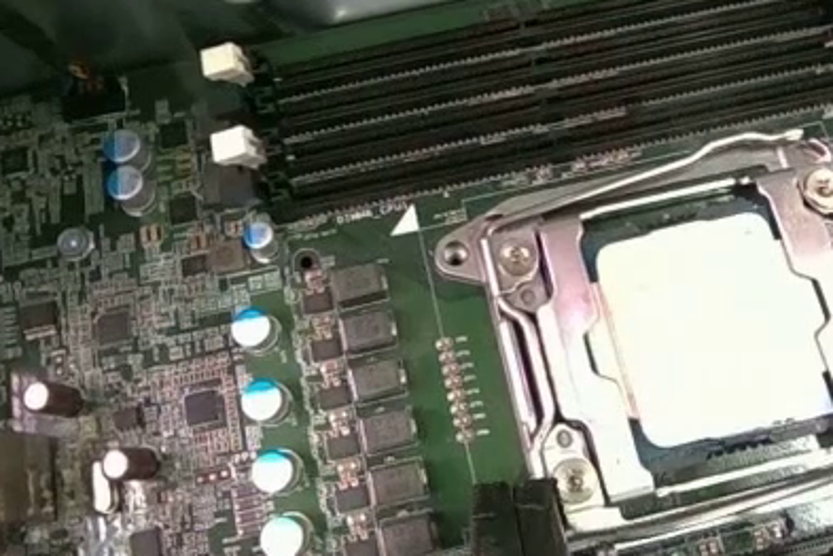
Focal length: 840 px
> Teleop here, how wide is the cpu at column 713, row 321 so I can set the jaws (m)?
My estimate is 0.045 metres.
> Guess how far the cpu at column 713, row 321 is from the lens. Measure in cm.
About 17.4 centimetres.
